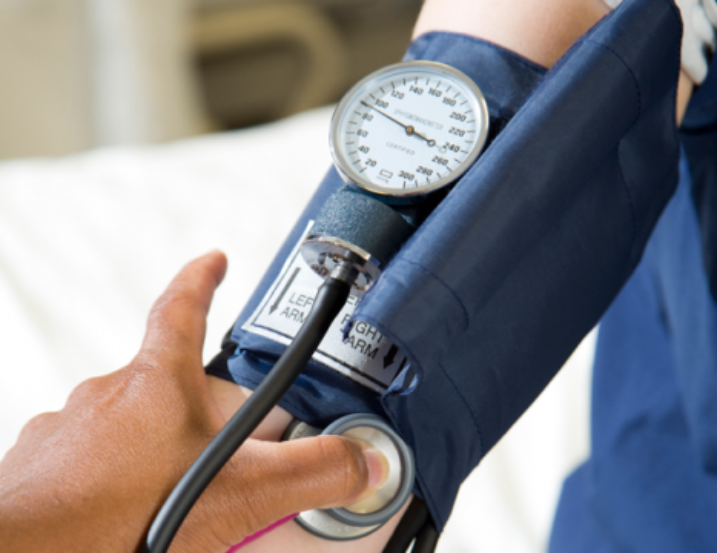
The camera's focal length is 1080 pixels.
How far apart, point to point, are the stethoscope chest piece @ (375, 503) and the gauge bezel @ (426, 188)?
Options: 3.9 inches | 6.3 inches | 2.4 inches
3.9 inches
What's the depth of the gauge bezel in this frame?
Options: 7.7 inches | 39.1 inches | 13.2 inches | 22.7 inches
13.2 inches
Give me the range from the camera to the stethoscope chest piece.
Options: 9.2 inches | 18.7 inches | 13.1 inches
13.1 inches
